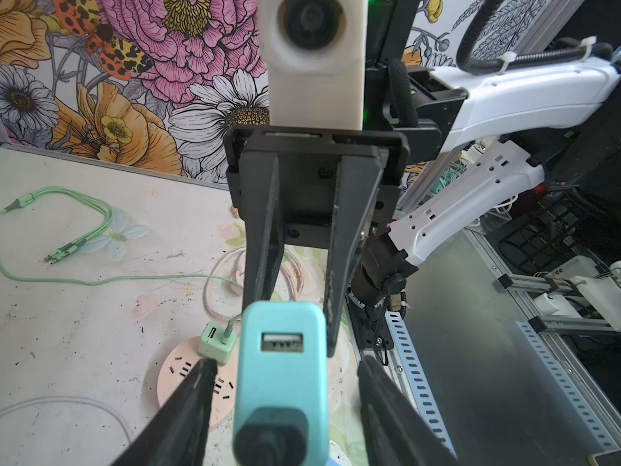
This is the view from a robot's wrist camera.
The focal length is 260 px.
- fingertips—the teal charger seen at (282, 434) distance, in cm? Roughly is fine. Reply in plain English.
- The teal charger seen at (282, 434) lies roughly 3 cm from the fingertips.
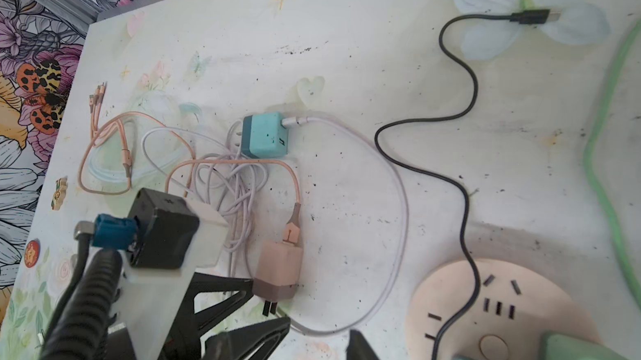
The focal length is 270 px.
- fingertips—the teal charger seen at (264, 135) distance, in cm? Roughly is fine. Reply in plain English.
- The teal charger seen at (264, 135) lies roughly 22 cm from the fingertips.
